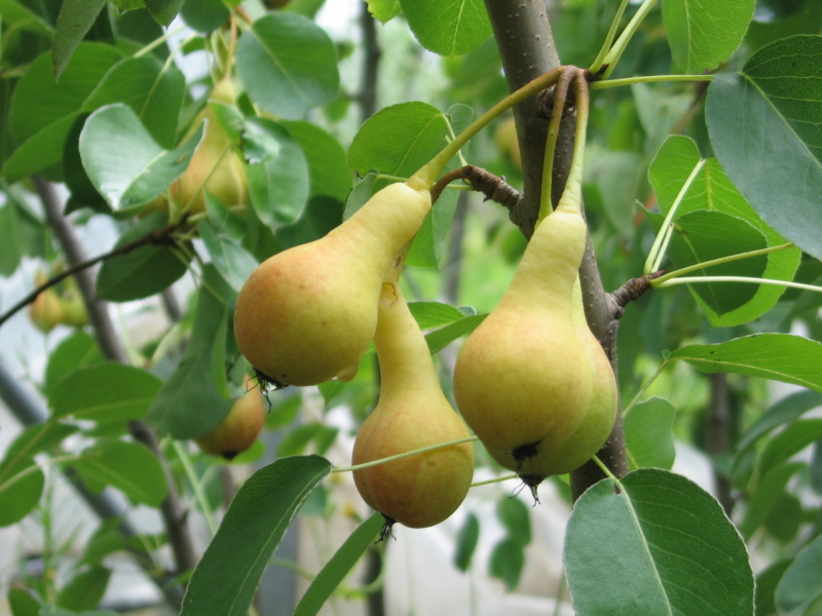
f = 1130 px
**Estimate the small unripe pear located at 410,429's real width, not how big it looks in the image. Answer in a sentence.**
The small unripe pear located at 410,429 measures 1.2 inches across.

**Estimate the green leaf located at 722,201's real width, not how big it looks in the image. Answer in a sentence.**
The green leaf located at 722,201 measures 1.6 inches across.

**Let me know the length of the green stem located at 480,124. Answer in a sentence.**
The length of the green stem located at 480,124 is about 2.2 inches.

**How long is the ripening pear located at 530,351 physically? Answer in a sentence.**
Measured end to end, the ripening pear located at 530,351 is approximately 2.6 inches.

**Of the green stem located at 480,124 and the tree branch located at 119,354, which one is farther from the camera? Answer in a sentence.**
Of the tree branch located at 119,354 and the green stem located at 480,124, the one farther from the camera is the tree branch.

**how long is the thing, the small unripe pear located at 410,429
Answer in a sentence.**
The physical length of the small unripe pear located at 410,429 comes to roughly 2.8 inches.

